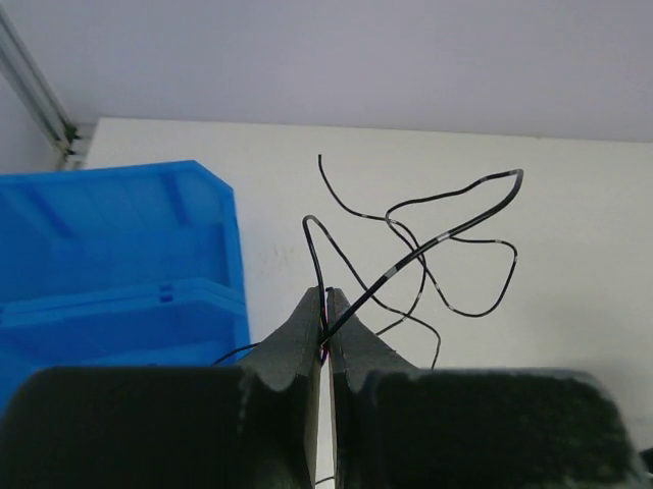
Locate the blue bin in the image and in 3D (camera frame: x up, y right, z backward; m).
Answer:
(122, 254), at (-0.004, -0.245, -0.484)

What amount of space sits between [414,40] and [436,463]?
1.908 feet

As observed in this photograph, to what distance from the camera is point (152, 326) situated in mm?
379

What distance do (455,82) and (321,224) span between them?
292 mm

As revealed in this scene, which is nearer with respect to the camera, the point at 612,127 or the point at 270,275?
the point at 270,275

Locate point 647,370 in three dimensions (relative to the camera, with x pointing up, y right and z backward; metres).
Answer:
(-0.141, 0.382, -0.462)

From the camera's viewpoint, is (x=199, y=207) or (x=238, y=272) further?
(x=199, y=207)

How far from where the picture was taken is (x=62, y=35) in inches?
19.65

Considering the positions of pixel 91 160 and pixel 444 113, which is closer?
pixel 91 160

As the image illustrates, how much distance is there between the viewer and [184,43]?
51.3 cm

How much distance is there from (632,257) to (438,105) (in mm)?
359

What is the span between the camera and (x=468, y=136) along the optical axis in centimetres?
65.8

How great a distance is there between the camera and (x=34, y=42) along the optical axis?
50.6 cm

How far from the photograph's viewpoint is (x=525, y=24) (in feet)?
1.658

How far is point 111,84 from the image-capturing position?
56.4 cm

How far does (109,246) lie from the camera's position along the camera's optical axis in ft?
1.600

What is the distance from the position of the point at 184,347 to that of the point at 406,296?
26.5cm

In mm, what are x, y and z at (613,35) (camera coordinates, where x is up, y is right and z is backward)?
(288, 387, -523)
